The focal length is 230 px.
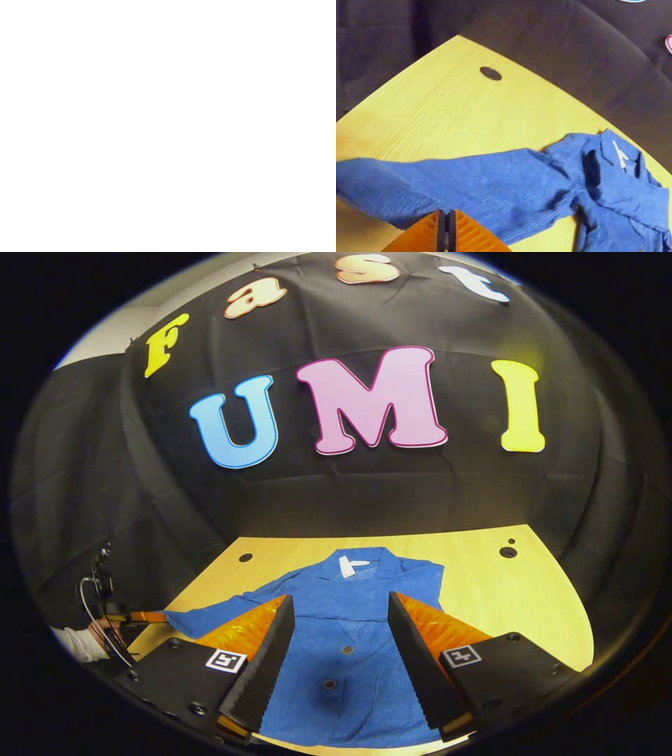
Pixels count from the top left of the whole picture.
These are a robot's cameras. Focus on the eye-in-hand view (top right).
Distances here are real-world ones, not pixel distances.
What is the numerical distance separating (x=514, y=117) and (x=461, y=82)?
135 mm

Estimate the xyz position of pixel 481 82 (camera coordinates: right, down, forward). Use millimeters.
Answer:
(-45, -106, 480)

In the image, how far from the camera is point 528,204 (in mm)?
298

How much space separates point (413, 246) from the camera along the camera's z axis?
0.087 m

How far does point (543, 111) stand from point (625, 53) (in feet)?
0.981

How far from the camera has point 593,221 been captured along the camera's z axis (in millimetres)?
316

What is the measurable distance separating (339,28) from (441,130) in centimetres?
49.8

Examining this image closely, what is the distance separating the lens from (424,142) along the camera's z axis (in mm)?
302

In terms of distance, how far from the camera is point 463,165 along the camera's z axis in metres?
0.297

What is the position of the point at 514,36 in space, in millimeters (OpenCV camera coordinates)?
(39, -265, 558)

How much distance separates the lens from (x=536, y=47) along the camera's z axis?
56.7 centimetres

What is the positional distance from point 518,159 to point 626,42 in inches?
17.72

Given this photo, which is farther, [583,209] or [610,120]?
[610,120]

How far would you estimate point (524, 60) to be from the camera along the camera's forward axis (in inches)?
23.77

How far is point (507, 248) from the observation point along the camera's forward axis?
95 mm

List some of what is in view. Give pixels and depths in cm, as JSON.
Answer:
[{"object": "outstretched sleeve", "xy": [445, 187], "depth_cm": 25.9}]

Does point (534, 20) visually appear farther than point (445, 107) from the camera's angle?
Yes

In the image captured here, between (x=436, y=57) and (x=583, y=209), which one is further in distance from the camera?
(x=436, y=57)
